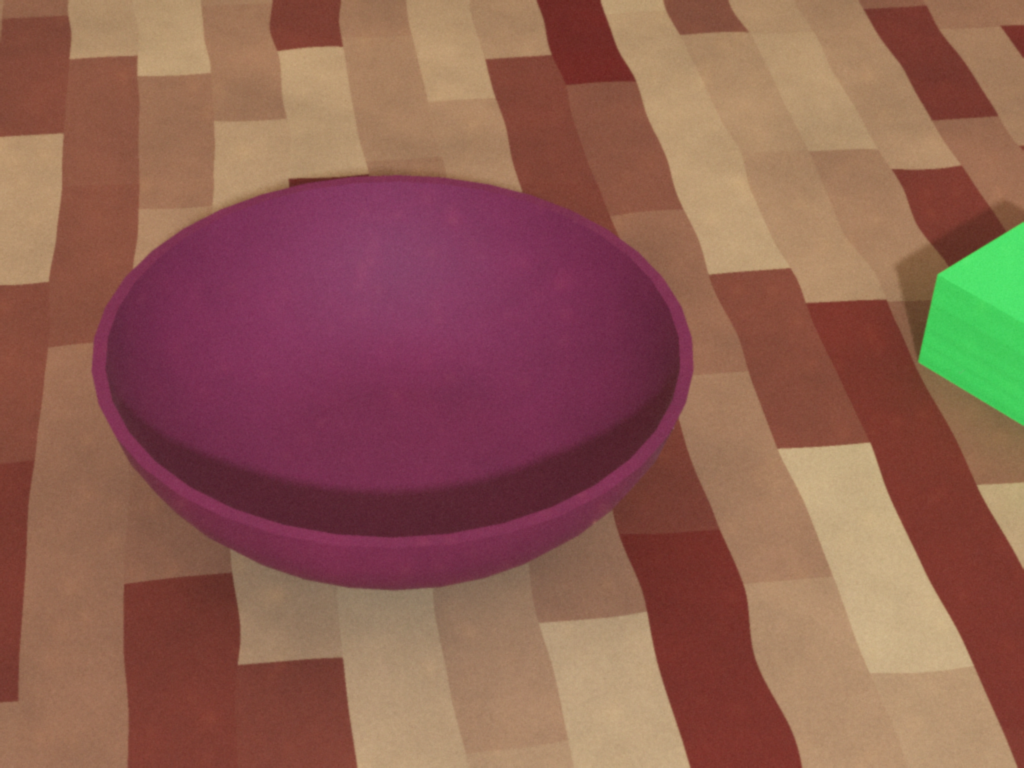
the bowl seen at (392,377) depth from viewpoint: 0.457 m
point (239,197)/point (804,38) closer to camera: point (239,197)
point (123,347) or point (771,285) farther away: point (771,285)
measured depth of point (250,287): 0.453 m
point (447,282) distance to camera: 0.465 m
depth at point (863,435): 0.452 m
